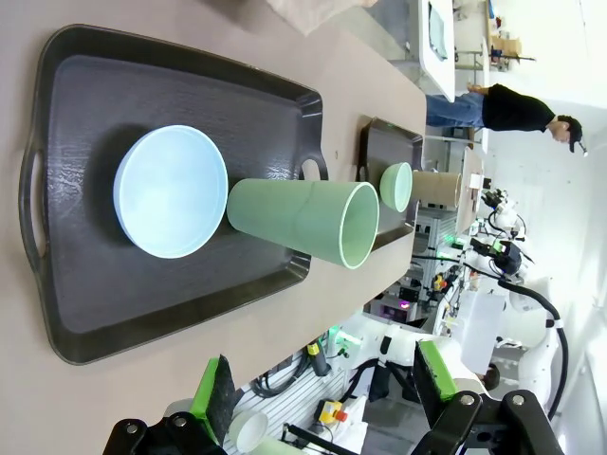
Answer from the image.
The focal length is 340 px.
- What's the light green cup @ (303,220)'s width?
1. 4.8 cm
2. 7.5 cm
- 2.
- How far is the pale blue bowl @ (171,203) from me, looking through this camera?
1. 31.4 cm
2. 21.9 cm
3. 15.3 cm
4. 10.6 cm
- 1.
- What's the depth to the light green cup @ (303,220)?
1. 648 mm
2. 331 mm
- 2.
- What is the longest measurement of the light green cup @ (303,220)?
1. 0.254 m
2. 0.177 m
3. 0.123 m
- 2.
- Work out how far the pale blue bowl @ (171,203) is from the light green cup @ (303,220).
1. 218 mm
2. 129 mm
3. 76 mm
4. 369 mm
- 2.
